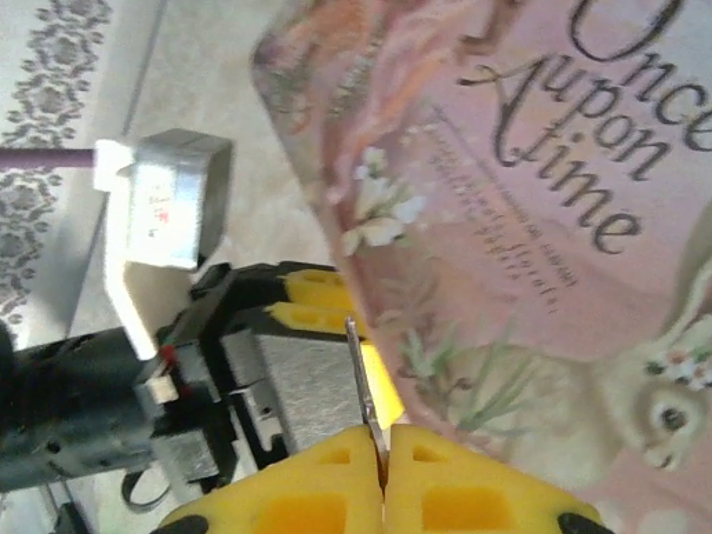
1. the depth at the spot at [384, 304]? (Unit: centimeters) Return JSON.
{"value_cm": 17.6}
2. Of the two, the spot at [542, 60] and the spot at [421, 309], which one is farther back? Return JSON.
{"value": "spot at [421, 309]"}
3. Tell me how far into the scene the spot at [522, 221] sits, measured from the camera. (Unit: centimeters) Return JSON.
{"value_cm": 14.8}
4. Please report the distance between the lens and the spot at [460, 207]. (Unit: centimeters) Return JSON.
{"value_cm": 16.4}
